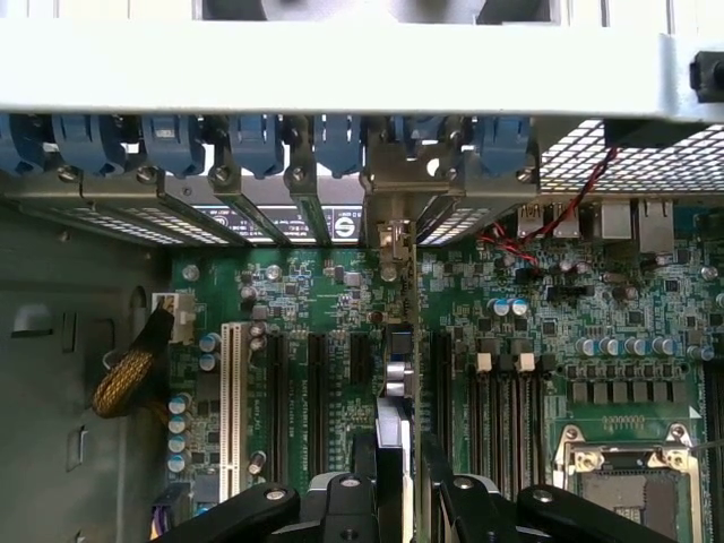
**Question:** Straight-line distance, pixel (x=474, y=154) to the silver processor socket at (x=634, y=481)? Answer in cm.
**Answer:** 20.4 centimetres

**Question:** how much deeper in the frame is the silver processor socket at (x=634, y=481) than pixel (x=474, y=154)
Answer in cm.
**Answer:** 10.6 centimetres

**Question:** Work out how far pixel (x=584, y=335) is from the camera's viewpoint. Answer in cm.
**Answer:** 22.9 centimetres

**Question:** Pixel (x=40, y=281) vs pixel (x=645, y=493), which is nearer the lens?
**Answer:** pixel (x=40, y=281)

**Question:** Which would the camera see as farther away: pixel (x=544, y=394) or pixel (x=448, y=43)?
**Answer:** pixel (x=544, y=394)

